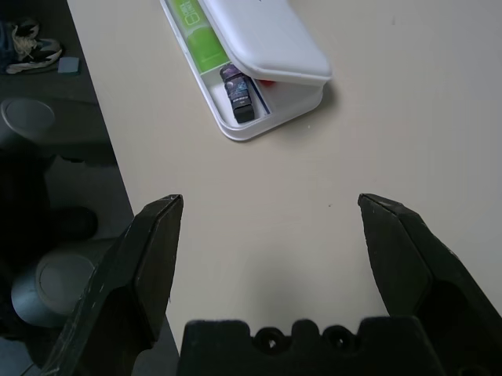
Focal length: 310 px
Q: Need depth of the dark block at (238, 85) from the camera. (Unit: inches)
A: Looks like 9.5 inches.
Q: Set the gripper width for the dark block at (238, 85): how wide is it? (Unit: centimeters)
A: Around 1.7 centimeters across.
